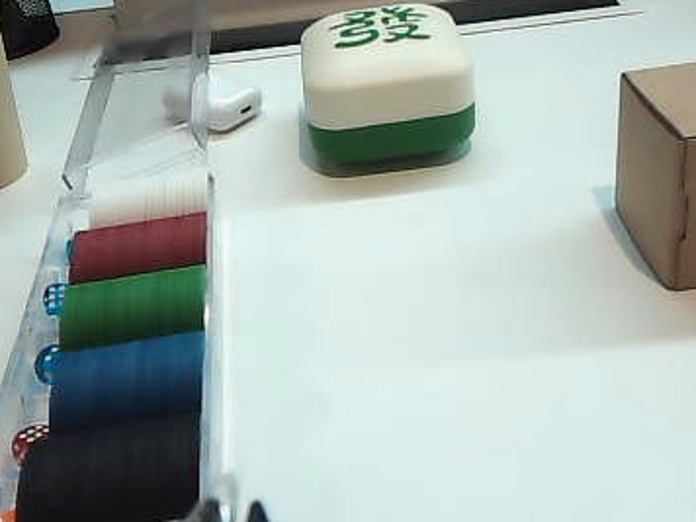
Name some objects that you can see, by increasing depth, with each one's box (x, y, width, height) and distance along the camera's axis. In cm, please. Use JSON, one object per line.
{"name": "thread spool", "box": [49, 330, 154, 104], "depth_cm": 28.8}
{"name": "small colored die", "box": [12, 424, 37, 41], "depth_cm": 29.8}
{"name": "thread spool", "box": [59, 264, 146, 88], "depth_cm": 32.3}
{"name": "thread spool", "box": [68, 211, 139, 72], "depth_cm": 35.7}
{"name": "thread spool", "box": [82, 166, 127, 63], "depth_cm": 39.2}
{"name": "small colored die", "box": [301, 4, 174, 160], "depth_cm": 43.2}
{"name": "white wireless earbud", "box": [162, 72, 100, 61], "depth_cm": 51.6}

